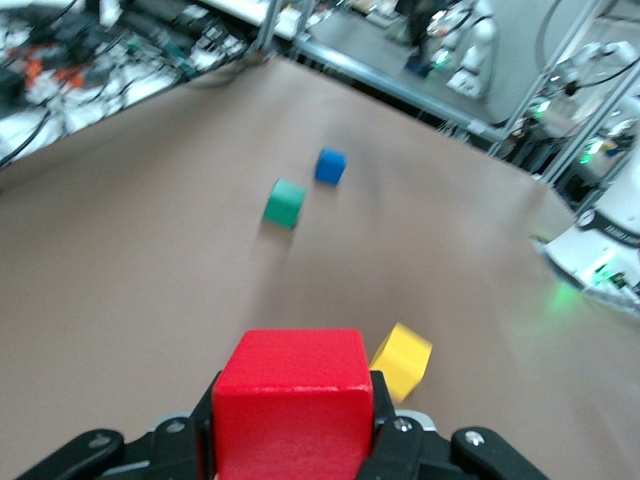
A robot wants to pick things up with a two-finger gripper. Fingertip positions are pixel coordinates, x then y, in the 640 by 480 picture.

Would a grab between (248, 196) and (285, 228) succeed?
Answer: No

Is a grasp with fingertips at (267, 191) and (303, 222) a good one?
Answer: Yes

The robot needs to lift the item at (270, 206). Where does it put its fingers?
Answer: [[262, 198], [304, 215]]

